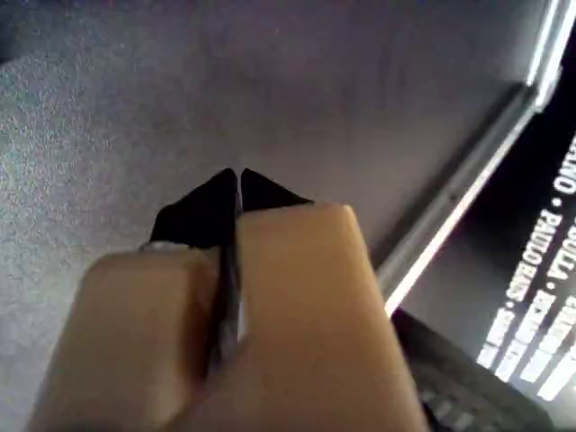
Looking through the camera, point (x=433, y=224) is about 44 cm away.
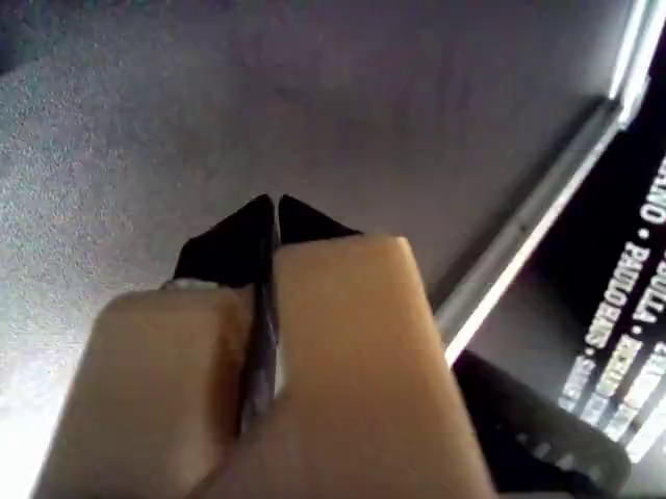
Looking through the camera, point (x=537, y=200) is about 46 cm away.
